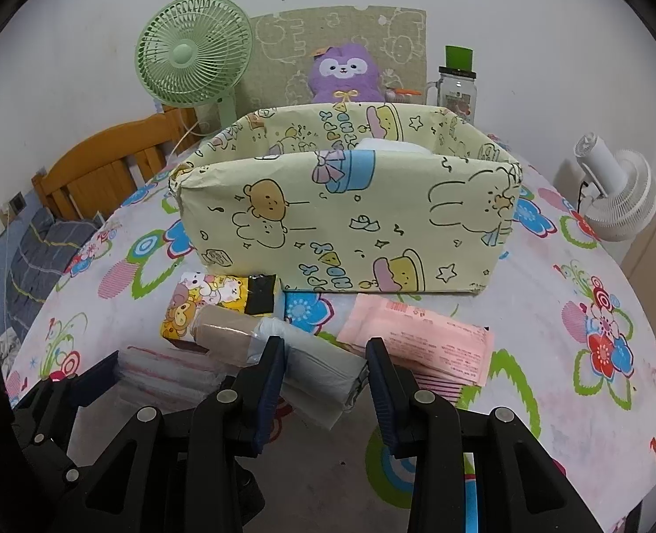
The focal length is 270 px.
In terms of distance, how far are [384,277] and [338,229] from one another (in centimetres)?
4.6

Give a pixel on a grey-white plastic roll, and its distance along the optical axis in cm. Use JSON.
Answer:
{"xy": [319, 372], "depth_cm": 11.0}

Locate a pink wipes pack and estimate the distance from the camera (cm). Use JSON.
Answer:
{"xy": [420, 341], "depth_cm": 14.2}

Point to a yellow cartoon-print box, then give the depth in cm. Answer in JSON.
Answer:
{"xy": [349, 222], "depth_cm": 13.6}

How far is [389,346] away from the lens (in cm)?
14.4

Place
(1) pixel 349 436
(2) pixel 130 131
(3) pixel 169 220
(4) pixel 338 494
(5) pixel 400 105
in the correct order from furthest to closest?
(2) pixel 130 131
(3) pixel 169 220
(5) pixel 400 105
(1) pixel 349 436
(4) pixel 338 494

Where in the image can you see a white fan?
(618, 191)

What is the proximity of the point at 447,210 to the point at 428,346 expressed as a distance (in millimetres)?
74

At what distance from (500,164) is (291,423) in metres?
0.168

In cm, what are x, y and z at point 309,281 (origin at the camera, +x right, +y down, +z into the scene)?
(-1.1, 0.9, 17.1)

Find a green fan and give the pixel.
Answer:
(193,55)

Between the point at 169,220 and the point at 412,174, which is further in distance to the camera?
the point at 169,220

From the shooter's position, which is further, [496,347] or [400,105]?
[400,105]

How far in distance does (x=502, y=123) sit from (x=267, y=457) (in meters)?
0.753

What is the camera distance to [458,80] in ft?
1.159

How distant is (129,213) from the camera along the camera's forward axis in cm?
32.3

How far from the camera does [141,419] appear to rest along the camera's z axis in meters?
0.057

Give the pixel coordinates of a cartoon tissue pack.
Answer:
[204,301]

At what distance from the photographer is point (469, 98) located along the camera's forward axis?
36.9 cm

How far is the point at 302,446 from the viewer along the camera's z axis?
113 mm

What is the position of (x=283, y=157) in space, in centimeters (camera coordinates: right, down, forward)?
(-2.0, -4.9, 11.5)

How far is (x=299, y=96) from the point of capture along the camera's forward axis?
52.9cm

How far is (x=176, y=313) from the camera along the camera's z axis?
14.9 centimetres
